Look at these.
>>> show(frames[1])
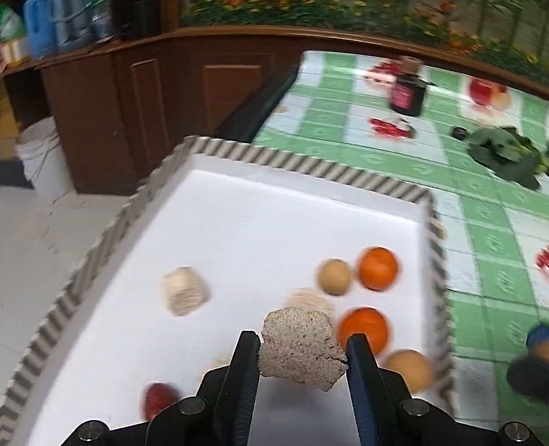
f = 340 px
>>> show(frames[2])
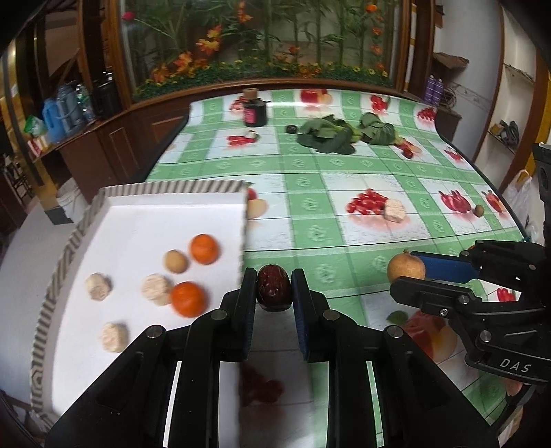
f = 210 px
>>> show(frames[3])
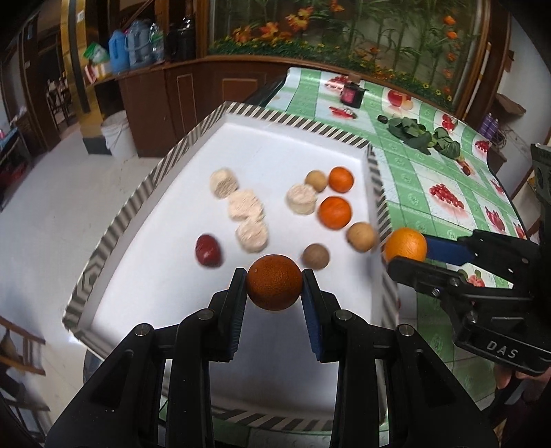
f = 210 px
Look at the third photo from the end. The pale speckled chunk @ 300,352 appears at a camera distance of 11.1 cm.
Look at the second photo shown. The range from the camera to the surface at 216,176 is 32.8 cm.
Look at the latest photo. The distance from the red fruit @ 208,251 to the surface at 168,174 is 10.4 cm.
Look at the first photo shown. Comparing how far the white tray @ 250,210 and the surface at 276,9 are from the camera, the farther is the surface at 276,9.
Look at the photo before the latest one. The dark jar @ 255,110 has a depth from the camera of 43.4 cm.
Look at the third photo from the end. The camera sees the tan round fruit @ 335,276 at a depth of 22.0 cm.
